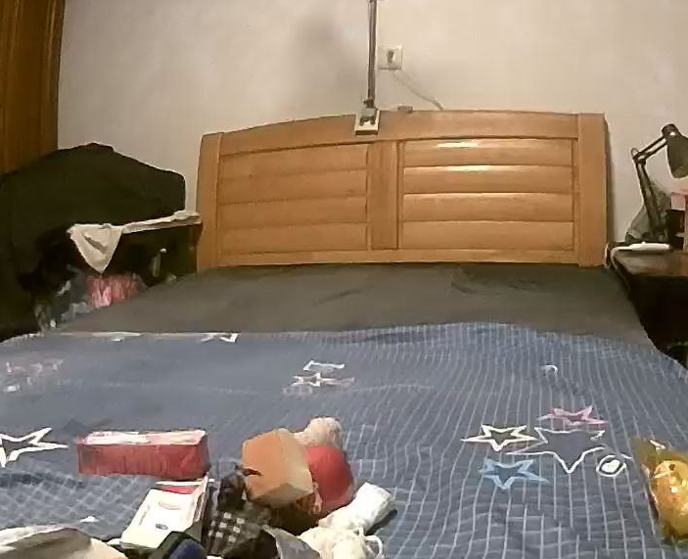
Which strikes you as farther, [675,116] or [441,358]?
[675,116]

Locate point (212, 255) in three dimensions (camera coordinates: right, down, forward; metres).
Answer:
(-0.503, -0.101, 2.276)

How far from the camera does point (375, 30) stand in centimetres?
205.8

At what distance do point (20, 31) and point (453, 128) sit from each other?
1949 mm

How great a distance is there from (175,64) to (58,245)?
0.91 m

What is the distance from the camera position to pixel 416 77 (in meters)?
2.04

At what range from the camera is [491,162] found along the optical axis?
76.60 inches

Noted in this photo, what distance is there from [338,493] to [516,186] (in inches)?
65.40

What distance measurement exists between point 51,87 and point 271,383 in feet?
7.70

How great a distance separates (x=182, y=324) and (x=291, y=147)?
102.3 cm

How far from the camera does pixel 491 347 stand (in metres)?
0.93

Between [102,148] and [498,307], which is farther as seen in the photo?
[102,148]

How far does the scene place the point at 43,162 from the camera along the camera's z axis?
2.15 m

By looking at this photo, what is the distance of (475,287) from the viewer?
1563 millimetres

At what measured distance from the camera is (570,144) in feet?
6.12

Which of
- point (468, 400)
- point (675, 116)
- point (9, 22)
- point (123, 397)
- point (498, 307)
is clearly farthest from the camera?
point (9, 22)

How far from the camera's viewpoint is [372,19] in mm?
2058

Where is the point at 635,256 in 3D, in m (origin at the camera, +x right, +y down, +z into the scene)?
(0.783, -0.078, 1.502)

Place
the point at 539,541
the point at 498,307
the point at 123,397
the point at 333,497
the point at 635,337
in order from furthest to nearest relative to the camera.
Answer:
the point at 498,307 > the point at 635,337 > the point at 123,397 > the point at 333,497 > the point at 539,541

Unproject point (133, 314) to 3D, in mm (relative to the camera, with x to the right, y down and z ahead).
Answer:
(-563, 79, 1539)

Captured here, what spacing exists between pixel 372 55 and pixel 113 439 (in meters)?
1.83

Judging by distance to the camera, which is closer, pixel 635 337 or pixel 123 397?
pixel 123 397

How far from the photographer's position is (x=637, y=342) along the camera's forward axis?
3.299ft
